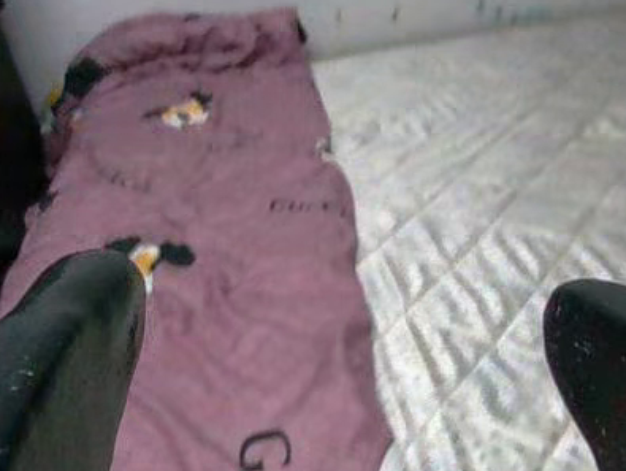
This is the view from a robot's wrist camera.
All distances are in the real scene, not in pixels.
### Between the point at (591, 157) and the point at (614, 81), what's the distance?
About 29.1 centimeters.

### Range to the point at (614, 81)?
About 110.2 centimeters.

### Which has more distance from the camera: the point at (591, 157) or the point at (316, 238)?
The point at (591, 157).

